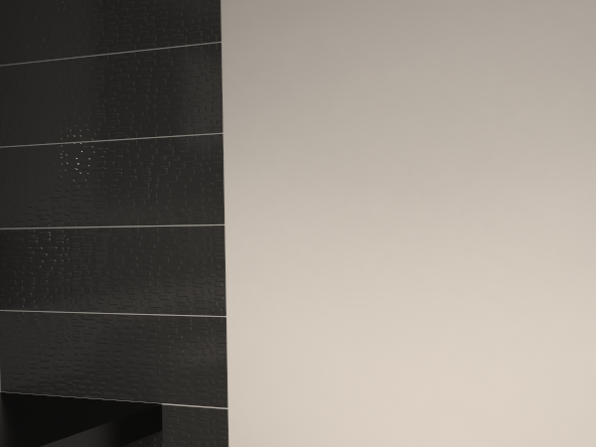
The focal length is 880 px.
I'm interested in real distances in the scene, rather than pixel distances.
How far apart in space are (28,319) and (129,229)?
51 centimetres

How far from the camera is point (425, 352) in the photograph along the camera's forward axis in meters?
2.44

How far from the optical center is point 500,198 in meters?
2.34

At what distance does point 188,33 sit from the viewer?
9.03ft

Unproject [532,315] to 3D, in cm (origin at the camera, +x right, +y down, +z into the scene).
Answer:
(62, 24, 231)

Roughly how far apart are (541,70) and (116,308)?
1520mm

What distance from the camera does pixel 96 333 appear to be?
2.91m

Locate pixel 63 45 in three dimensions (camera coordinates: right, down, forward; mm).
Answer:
(-777, -592, 2960)

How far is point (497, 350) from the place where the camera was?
2353 mm

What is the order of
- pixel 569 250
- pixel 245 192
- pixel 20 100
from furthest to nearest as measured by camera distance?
pixel 20 100 → pixel 245 192 → pixel 569 250

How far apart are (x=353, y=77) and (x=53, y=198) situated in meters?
1.13

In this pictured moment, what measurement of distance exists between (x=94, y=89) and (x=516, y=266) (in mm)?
1478

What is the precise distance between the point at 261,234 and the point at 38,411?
87cm

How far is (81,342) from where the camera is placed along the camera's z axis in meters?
2.94

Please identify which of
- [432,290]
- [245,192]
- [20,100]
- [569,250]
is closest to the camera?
[569,250]

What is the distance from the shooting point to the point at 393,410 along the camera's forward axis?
2483mm

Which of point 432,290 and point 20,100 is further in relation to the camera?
point 20,100

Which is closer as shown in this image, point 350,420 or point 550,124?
point 550,124

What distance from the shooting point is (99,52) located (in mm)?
2897

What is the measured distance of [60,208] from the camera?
297 centimetres

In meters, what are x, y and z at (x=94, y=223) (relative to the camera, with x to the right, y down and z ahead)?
(-0.66, 0.00, 2.91)

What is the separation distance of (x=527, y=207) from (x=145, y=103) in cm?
125

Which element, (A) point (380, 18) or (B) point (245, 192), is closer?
(A) point (380, 18)
